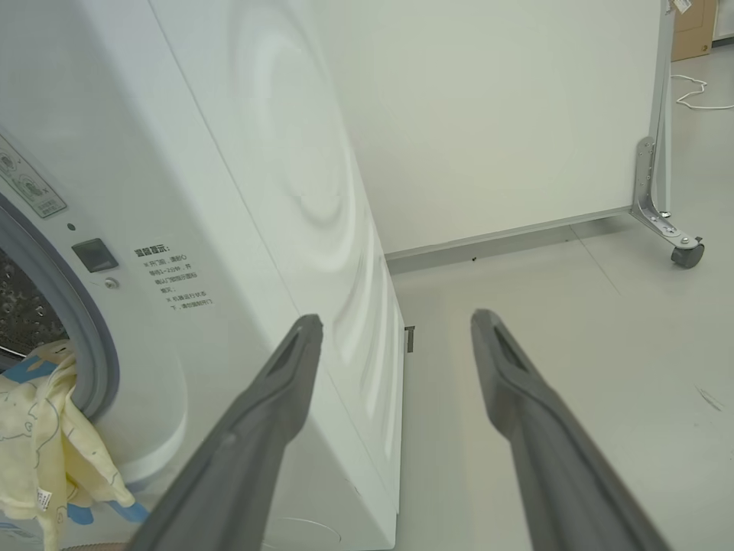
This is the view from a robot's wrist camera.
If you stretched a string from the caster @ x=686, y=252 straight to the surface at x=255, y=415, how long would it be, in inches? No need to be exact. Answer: roughly 34 inches
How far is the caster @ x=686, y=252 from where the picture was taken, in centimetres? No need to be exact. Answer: roughly 66 centimetres
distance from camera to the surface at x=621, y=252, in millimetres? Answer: roughly 749 millimetres
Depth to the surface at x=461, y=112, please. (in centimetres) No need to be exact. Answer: roughly 69 centimetres
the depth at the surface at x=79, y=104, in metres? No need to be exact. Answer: roughly 0.19 metres
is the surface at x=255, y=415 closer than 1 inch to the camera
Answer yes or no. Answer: no
